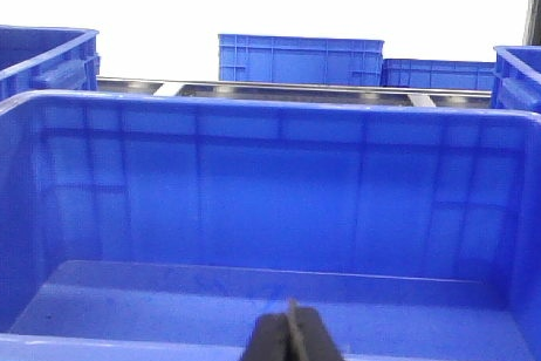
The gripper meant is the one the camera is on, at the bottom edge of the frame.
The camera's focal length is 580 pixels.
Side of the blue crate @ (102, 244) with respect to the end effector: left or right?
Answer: left
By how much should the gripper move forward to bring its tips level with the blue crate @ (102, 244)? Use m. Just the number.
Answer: 0.383
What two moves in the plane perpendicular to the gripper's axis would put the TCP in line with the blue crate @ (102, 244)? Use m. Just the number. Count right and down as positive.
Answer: (-0.167, 0.157)
